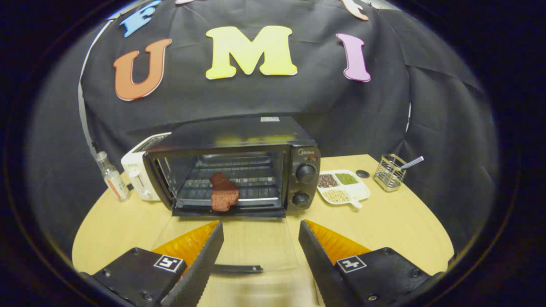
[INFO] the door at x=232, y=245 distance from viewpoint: 25.5 cm.
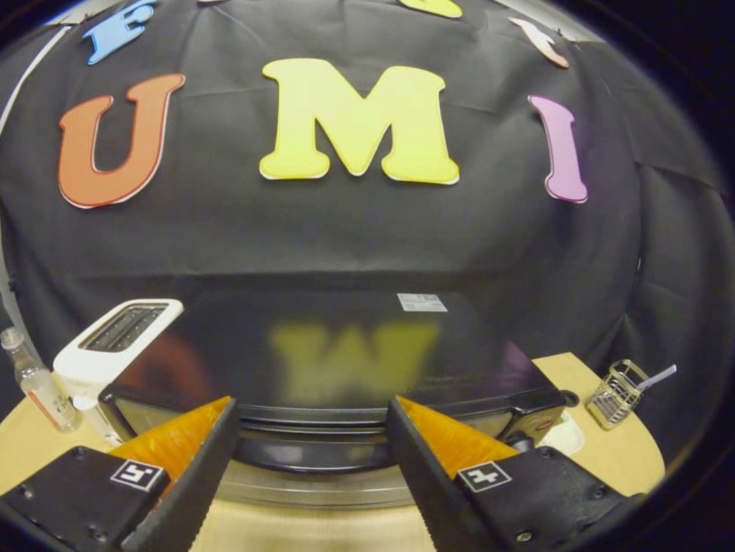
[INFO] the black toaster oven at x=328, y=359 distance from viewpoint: 20.1 cm.
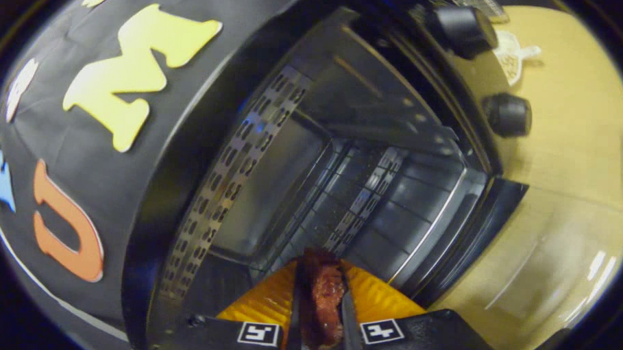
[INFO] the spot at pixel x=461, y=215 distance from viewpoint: 11.8 cm.
